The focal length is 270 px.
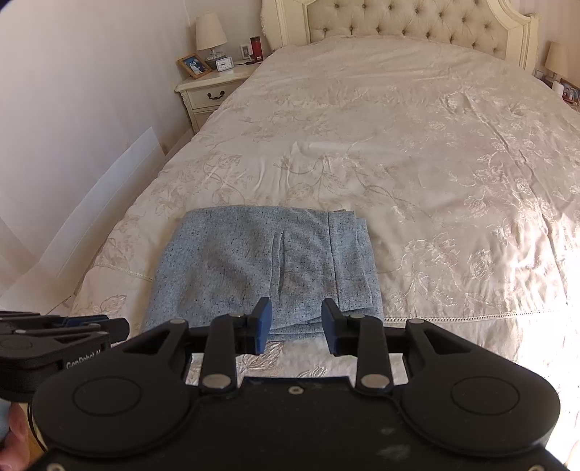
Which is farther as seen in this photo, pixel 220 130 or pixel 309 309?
pixel 220 130

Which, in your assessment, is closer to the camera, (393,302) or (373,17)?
(393,302)

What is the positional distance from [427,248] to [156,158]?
1.479m

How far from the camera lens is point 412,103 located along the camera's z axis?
0.727 m

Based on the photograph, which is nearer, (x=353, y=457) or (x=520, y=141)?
(x=353, y=457)

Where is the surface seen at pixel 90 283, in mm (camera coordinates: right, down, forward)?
(-396, 78, 398)

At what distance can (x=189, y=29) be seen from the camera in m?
1.315

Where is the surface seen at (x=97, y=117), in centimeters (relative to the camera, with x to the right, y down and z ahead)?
(-92.6, -57.3, 88.8)

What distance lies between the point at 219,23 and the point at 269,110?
1.214 m

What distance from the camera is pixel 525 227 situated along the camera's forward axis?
38.7cm

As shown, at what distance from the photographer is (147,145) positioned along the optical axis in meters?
1.260

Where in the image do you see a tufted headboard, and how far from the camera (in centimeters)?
(405, 21), 111.6 centimeters

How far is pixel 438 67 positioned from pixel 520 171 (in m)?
0.843

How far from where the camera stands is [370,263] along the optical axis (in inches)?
14.70

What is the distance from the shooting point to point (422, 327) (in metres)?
0.083

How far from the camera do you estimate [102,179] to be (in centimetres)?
98.7

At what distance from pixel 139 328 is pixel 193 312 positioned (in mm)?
106

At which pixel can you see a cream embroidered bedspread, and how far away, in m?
(398, 144), 0.561 m

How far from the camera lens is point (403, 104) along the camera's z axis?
71.7cm
